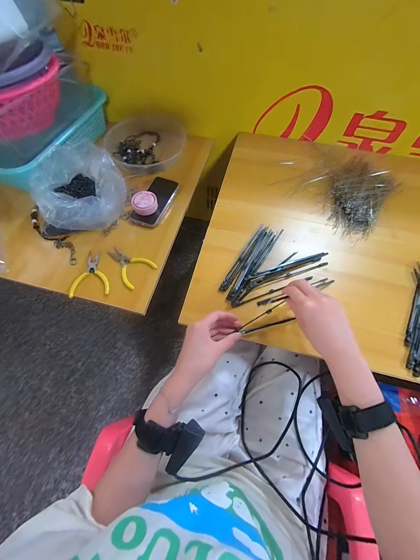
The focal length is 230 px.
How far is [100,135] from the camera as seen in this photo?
69.1 centimetres

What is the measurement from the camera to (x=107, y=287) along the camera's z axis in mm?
500

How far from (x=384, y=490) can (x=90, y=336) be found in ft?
3.145

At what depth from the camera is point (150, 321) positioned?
3.177ft

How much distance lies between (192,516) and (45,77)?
815mm

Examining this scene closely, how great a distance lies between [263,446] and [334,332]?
260 millimetres

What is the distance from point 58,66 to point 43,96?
0.249 ft

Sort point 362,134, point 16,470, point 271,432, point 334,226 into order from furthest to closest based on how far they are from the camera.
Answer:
point 16,470 → point 362,134 → point 334,226 → point 271,432

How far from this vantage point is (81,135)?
62.0 cm

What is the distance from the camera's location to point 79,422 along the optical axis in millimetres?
814

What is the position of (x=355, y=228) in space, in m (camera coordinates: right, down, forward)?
(0.324, -0.115, 0.523)

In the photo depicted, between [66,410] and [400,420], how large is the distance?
966 mm

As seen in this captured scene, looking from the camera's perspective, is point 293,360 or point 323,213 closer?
point 293,360

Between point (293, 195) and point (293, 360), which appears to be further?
point (293, 195)

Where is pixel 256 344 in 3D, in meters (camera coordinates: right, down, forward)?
(0.104, 0.143, 0.523)

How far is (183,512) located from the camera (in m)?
0.259

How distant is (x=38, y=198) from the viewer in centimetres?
52.1

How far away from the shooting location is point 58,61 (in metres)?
0.539

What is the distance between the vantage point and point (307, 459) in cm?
40.9

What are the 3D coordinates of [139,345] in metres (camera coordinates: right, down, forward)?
(-0.281, 0.260, 0.934)

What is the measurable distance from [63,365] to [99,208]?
2.248 feet

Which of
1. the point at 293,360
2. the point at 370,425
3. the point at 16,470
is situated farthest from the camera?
the point at 16,470

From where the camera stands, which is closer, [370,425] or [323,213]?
[370,425]
